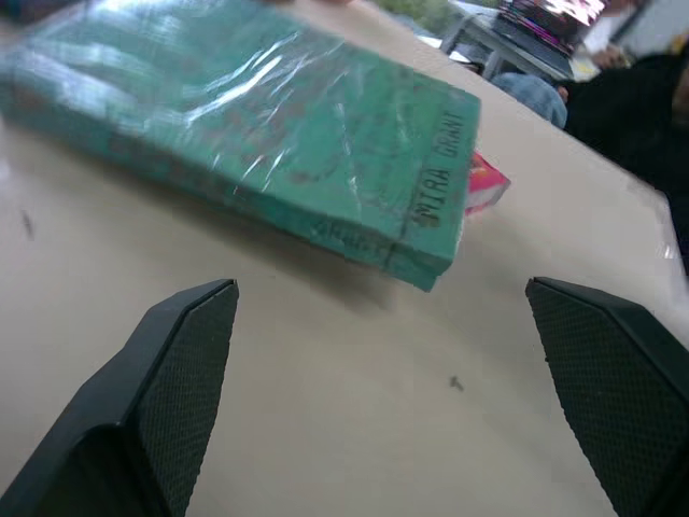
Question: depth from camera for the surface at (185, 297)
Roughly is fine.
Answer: Approximately 82 mm.

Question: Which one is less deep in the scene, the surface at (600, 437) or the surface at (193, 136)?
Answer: Pretty sure it's the surface at (600, 437).

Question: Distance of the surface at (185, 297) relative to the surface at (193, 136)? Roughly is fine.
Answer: roughly 144 mm

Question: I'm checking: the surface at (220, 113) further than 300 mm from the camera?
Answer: No.

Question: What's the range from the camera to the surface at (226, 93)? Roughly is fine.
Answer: Its depth is about 229 mm.

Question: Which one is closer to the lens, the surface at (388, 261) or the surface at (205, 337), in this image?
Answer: The surface at (205, 337) is nearer.

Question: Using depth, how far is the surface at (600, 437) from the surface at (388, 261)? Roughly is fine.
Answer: Roughly 137 mm in a straight line.

